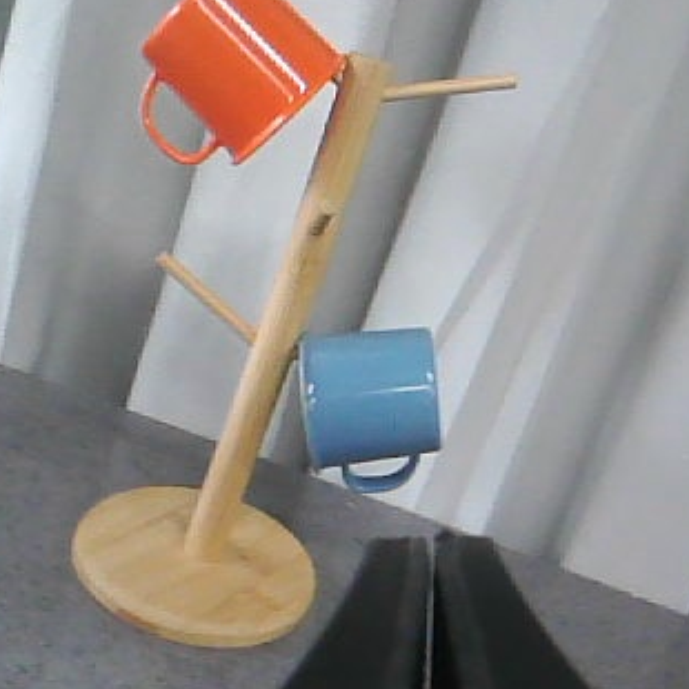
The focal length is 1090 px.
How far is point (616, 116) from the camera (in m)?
0.647
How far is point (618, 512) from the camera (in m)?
0.738
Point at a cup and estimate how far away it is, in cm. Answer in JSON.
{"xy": [234, 50], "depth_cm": 47.7}
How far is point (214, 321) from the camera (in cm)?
71.8
